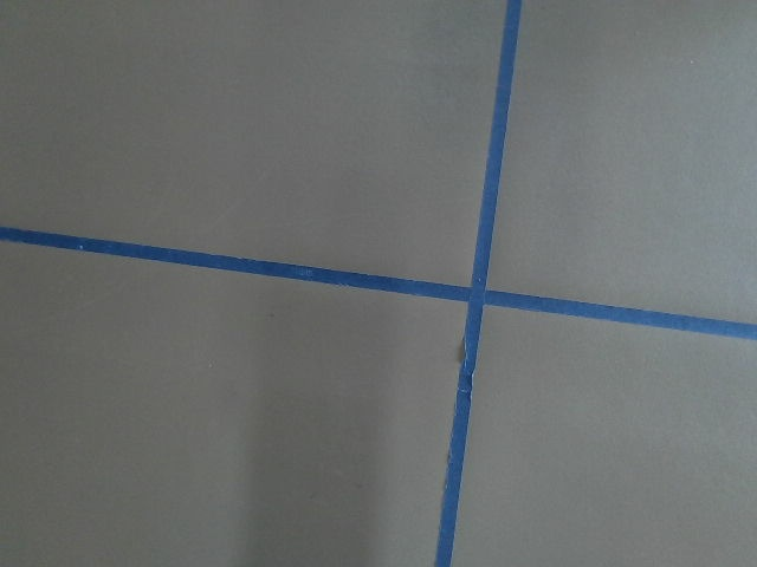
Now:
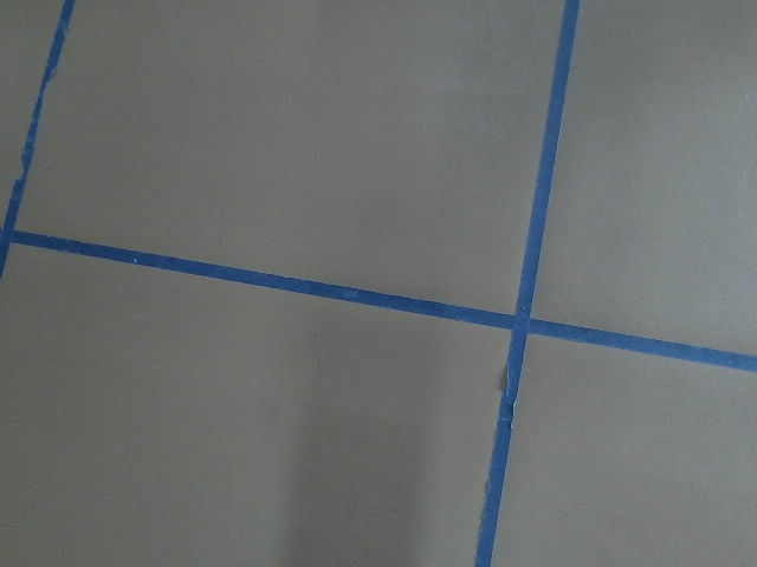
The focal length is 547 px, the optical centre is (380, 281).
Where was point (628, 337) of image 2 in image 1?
[581, 304]
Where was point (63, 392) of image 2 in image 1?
[12, 386]
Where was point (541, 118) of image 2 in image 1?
[491, 88]
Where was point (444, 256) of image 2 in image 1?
[398, 231]
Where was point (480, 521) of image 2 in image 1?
[443, 491]
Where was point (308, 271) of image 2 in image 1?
[261, 251]
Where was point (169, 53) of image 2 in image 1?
[106, 29]
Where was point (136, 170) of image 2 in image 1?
[77, 153]
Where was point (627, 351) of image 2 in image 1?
[581, 318]
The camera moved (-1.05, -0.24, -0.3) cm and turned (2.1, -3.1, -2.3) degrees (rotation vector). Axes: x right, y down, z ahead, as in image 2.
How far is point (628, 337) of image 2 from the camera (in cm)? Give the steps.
Same point in image 1: (581, 304)
Lens distortion: small
Without the rotation = (581, 304) rotated by (-2.1, 3.1, 2.3) degrees = (614, 334)
Parallax in x = 614 - 628 = -14 px
Pixels from centre = 614 - 380 = 234 px
Depth = (focal length * move right - pixels from centre * move ahead) / parallax = (547 * (-1.05) - 234 * (-0.3)) / (-14) = (-574.35 - (-70.2)) / (-14) = -504.15 / (-14) = 36.0 cm
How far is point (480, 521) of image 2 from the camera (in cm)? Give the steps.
Same point in image 1: (443, 491)
Lens distortion: small
Without the rotation = (443, 491) rotated by (-2.1, 3.1, 2.3) degrees = (465, 519)
Parallax in x = 465 - 480 = -15 px
Pixels from centre = 465 - 380 = 85 px
Depth = (focal length * move right - pixels from centre * move ahead) / parallax = (547 * (-1.05) - 85 * (-0.3)) / (-15) = (-574.35 - (-25.5)) / (-15) = -548.85 / (-15) = 36.6 cm
